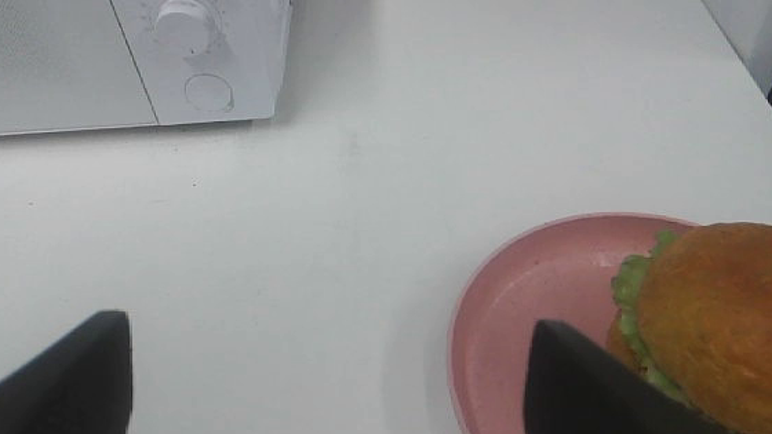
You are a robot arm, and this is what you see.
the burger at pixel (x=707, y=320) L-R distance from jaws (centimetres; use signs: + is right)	15.4
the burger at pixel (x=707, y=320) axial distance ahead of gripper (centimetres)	14.1
